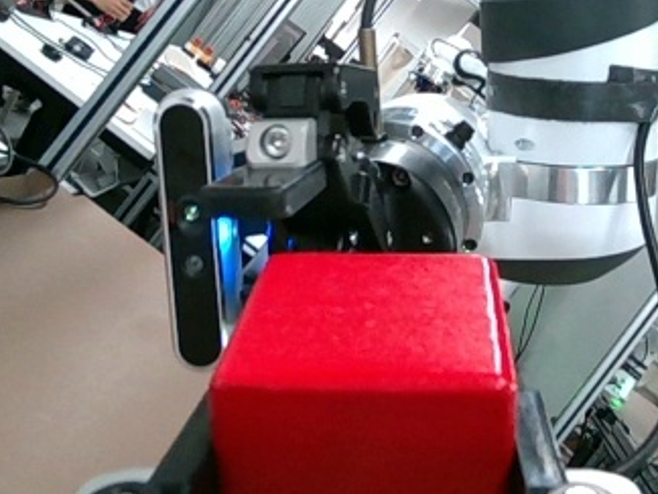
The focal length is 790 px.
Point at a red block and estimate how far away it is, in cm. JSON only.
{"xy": [362, 387], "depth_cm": 13.0}
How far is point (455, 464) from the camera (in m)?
0.131
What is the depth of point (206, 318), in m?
0.245
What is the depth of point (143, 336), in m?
1.016
